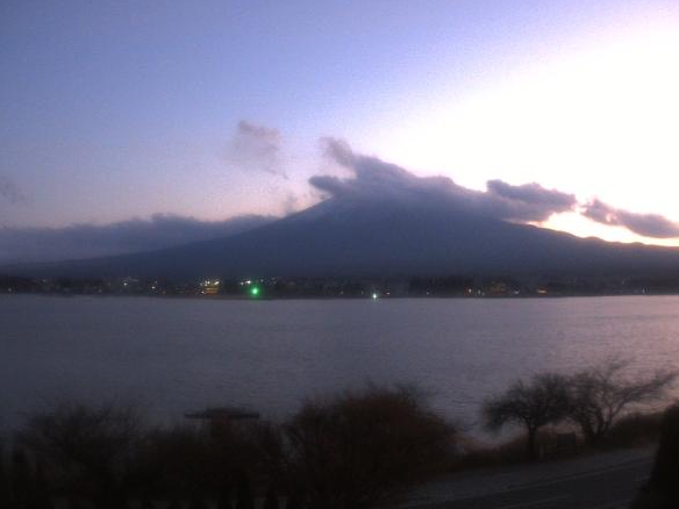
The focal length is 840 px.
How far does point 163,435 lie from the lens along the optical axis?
9930 mm

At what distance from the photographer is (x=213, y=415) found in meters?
11.7

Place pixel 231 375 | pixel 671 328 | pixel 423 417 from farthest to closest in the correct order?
pixel 671 328, pixel 231 375, pixel 423 417

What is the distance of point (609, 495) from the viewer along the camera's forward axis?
891cm

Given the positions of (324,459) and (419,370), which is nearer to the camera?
(324,459)

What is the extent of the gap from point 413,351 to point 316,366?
5.78 m

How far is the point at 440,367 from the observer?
2424cm

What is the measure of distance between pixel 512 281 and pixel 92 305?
123ft

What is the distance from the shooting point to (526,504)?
8.73m

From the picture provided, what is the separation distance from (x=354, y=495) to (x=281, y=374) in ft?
49.8

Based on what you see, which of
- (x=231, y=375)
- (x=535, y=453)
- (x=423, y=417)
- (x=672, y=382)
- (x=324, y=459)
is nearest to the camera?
(x=324, y=459)

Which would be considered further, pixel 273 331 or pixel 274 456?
pixel 273 331

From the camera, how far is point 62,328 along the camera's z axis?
42.1 m

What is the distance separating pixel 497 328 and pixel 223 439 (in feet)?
112

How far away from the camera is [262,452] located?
8677mm

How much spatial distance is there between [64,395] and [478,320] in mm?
35405

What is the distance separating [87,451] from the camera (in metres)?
8.91

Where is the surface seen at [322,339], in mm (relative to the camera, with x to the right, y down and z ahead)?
(-707, 3590, 35063)

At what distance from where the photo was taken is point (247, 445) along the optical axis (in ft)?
29.7

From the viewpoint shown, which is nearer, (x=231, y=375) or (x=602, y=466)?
(x=602, y=466)

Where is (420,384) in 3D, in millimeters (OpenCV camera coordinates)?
(1868, 2998, 19274)

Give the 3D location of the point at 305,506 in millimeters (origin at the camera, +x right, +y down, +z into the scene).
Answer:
(-263, 1930, 6399)

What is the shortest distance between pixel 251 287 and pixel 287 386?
1572 inches
